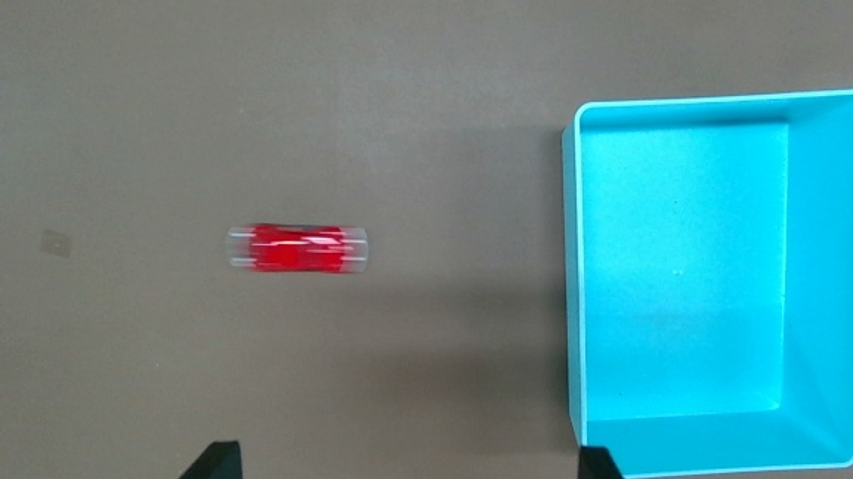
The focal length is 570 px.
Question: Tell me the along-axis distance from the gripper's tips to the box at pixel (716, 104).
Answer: 0.320 meters

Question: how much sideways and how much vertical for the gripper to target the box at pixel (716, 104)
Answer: 0.230 meters right / 0.145 meters up

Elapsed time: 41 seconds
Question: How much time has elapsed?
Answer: 41 seconds

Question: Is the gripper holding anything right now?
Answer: No, nothing is held between its fingers.

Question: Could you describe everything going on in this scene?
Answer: A clear cylinder with a bright red middle lies on a plain grey-brown surface. To the right is an empty, open blue bin that runs out of the frame. Two dark gripper tips poke in at the bottom edge.

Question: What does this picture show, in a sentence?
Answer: It shows a red and clear cylindrical object lying on a grey-brown surface beside an open blue bin, seen from above.

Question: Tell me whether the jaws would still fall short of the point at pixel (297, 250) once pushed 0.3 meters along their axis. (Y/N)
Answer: Y

